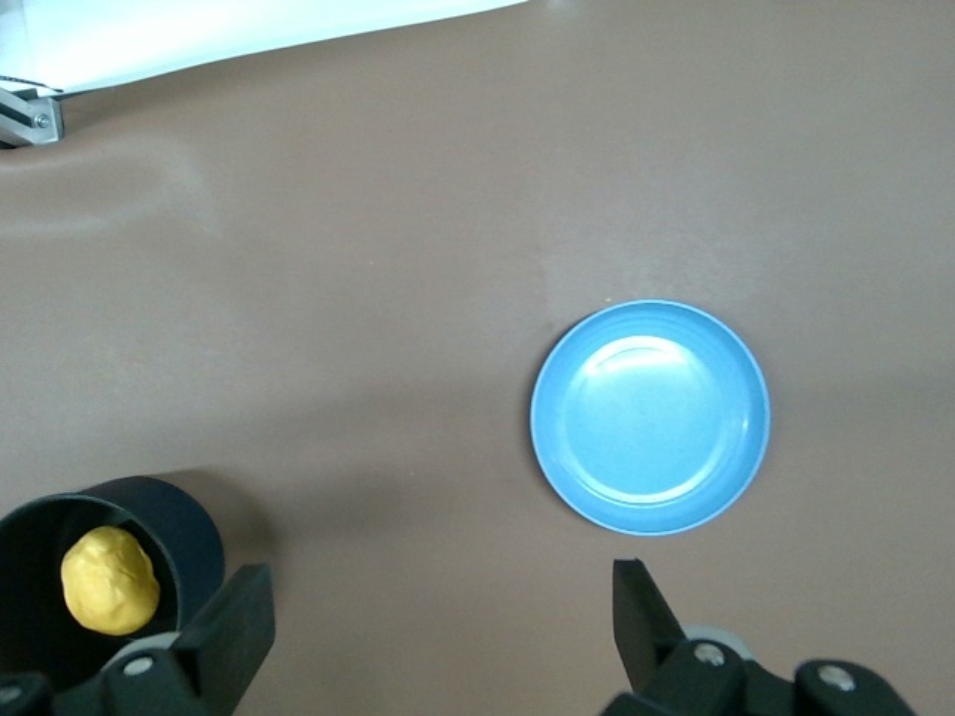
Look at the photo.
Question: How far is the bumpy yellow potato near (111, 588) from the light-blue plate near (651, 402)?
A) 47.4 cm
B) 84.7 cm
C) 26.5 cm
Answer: A

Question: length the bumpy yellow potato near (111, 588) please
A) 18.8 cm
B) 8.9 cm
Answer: B

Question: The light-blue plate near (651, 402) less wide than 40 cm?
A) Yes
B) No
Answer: A

